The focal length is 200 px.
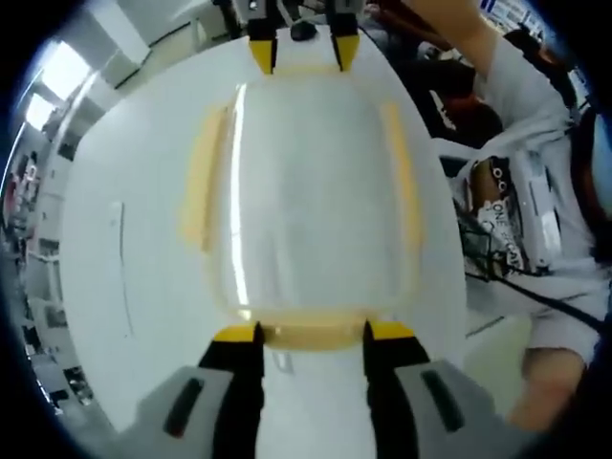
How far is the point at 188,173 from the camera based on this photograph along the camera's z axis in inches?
10.10

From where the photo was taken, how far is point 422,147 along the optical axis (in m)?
0.245

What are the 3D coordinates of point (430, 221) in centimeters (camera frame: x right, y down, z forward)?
(15.5, -1.0, 22.7)

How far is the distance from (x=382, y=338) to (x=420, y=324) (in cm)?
17.8

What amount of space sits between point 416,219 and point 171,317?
364mm

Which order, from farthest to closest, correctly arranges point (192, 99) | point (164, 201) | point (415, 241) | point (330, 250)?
point (192, 99), point (164, 201), point (415, 241), point (330, 250)

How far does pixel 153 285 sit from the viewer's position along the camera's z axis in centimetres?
23.4

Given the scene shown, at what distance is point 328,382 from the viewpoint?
200 mm

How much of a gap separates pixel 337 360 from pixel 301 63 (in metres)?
0.482

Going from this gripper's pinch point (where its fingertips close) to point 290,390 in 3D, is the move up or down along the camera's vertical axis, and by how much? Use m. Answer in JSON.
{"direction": "down", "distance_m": 0.160}

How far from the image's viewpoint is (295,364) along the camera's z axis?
0.207 metres

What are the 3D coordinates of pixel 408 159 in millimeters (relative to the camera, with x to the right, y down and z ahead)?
(135, -96, 242)

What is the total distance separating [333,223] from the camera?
0.631 ft

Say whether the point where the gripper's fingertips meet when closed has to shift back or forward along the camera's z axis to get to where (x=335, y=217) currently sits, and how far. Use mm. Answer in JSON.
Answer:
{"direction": "forward", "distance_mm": 69}

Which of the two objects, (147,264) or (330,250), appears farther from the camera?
(147,264)

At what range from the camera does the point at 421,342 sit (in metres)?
0.202

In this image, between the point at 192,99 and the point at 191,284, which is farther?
the point at 192,99

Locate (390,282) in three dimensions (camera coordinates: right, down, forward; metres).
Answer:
(0.086, 0.057, 0.199)

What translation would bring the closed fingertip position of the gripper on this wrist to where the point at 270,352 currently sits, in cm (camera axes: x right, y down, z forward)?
(-4.7, 10.1, 8.7)

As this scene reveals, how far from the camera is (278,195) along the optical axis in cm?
19.9

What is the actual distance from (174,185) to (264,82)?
229 millimetres

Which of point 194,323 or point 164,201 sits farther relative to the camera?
point 164,201

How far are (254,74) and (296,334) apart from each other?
0.413 m

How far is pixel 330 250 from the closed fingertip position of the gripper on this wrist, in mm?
75

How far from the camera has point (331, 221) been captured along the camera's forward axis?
19.3 cm

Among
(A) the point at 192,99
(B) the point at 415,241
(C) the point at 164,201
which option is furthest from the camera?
(A) the point at 192,99

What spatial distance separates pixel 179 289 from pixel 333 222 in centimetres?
22.9
